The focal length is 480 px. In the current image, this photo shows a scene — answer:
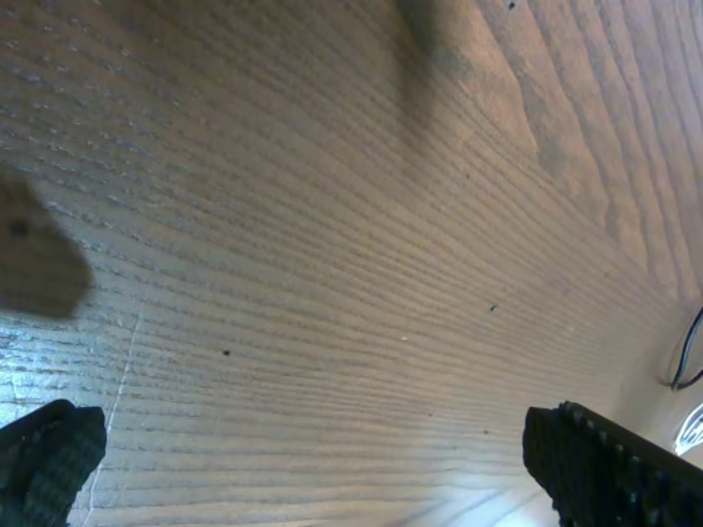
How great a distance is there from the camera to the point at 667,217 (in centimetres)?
29.9

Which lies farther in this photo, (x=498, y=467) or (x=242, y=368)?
(x=498, y=467)

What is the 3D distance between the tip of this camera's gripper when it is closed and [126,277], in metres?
0.056

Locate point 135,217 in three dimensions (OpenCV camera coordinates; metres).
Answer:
(-0.049, -0.010, 0.103)

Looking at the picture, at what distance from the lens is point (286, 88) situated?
11.2 cm

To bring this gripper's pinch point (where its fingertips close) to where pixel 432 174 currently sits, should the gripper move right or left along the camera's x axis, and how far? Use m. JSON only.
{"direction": "right", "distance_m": 0.034}

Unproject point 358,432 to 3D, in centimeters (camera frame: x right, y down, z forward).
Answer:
(0.2, 7.1, 20.0)

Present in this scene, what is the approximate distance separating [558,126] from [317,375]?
13.0 cm

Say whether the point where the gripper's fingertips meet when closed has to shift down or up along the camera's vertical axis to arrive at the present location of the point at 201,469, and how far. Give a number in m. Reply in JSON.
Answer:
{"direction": "down", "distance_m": 0.034}

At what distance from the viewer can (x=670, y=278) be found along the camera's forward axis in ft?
1.179

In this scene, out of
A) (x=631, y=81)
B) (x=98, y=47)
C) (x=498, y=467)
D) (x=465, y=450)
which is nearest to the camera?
(x=98, y=47)

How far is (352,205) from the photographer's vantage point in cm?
14.1

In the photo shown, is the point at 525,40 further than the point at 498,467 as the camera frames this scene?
No

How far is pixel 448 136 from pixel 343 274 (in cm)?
5.5

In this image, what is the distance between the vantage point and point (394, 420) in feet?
0.702

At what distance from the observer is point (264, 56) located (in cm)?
10.5

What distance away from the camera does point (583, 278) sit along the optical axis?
26.5 cm

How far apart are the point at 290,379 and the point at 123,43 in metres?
0.111

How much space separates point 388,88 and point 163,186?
6.6 centimetres

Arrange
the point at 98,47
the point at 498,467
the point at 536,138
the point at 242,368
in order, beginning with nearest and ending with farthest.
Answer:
1. the point at 98,47
2. the point at 242,368
3. the point at 536,138
4. the point at 498,467

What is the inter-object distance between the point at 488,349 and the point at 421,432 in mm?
52

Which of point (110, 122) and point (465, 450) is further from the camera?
point (465, 450)

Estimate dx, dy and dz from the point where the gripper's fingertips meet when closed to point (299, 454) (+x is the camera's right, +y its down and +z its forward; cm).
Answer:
(-1.2, 4.0, 8.7)

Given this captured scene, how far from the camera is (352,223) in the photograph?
144mm

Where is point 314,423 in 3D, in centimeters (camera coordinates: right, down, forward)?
(-1.4, 6.0, 17.9)

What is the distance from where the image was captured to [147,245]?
108mm
